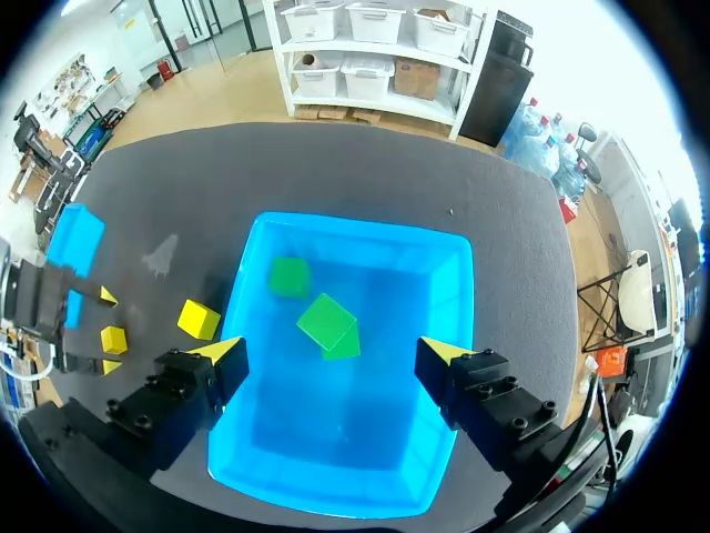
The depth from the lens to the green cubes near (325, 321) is 14.9cm.
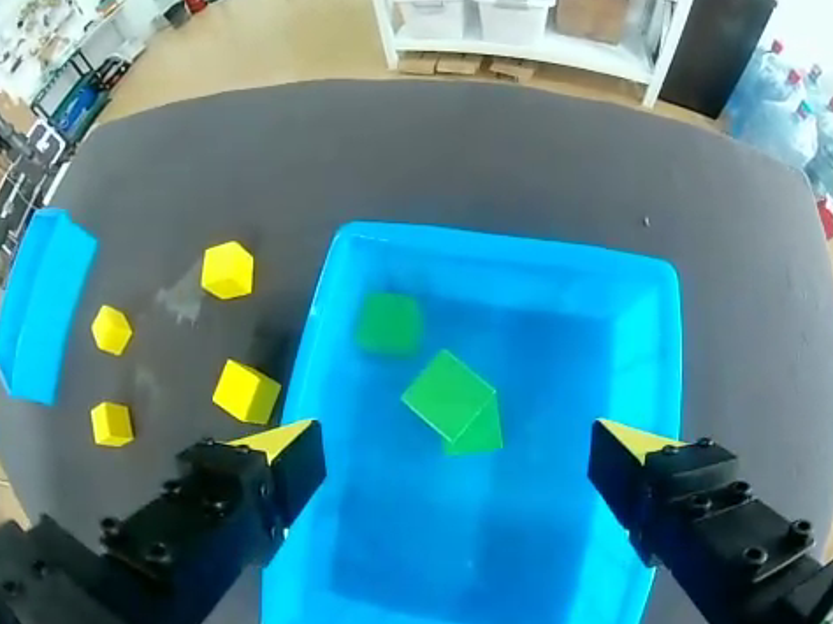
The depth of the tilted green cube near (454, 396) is 14.9cm.
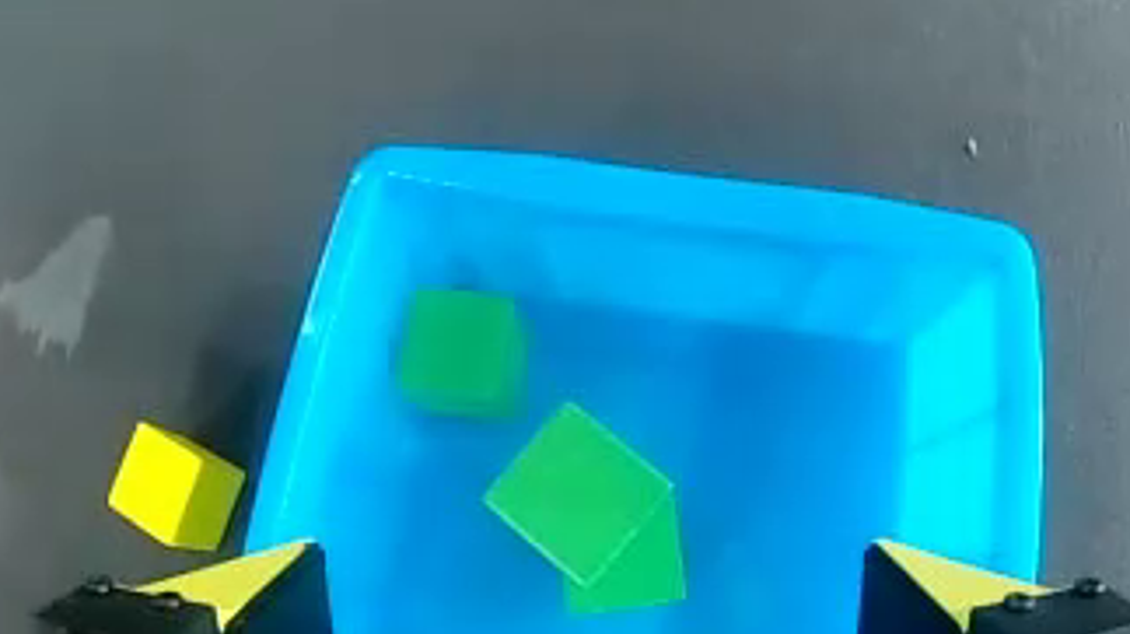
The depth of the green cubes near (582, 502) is 14.8cm.
